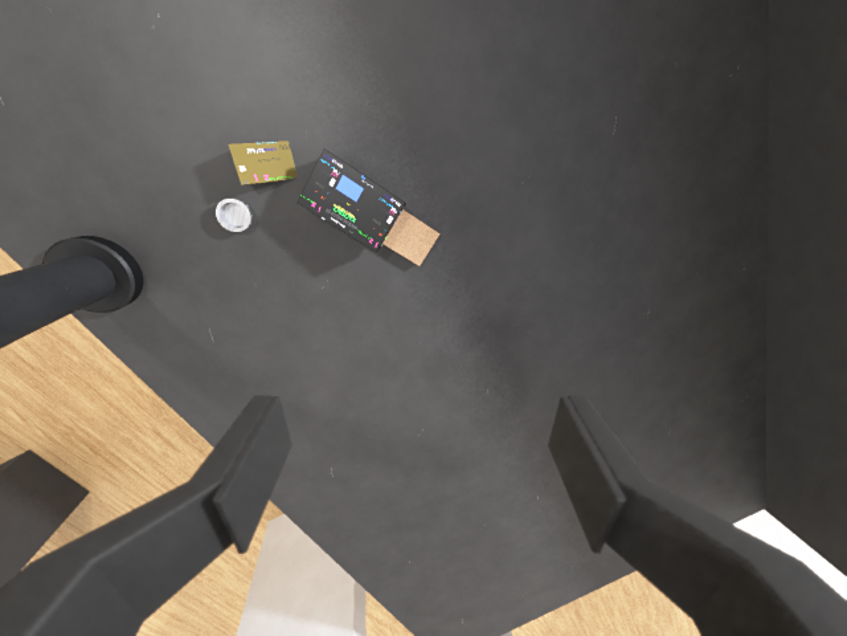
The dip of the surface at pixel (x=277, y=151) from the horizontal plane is 29°.
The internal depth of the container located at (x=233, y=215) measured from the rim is 1 cm.
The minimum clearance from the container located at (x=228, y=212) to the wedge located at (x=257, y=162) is 2 cm.
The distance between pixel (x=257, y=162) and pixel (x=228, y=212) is 7 cm.
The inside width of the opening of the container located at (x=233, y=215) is 3 cm.
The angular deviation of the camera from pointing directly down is 24°.
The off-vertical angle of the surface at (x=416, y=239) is 90°.
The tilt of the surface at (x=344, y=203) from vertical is 80°.
